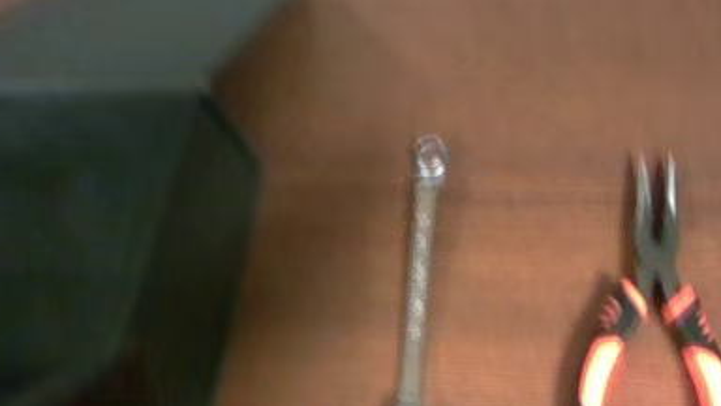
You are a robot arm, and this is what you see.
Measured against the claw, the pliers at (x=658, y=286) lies right.
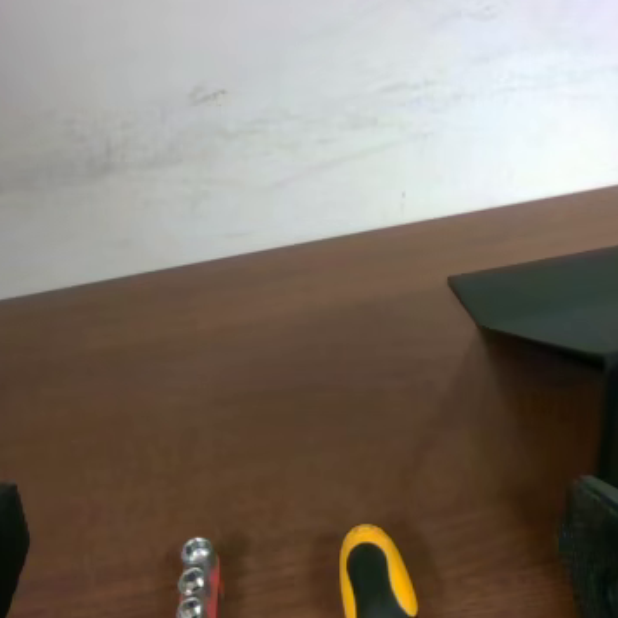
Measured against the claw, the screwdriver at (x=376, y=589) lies right.
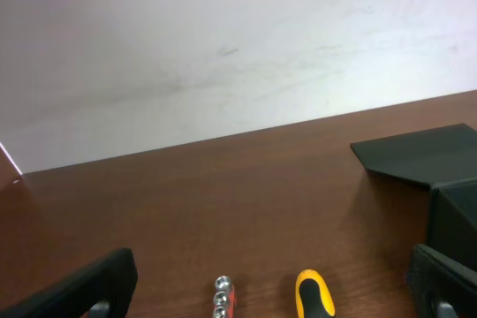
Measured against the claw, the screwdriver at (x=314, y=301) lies right.
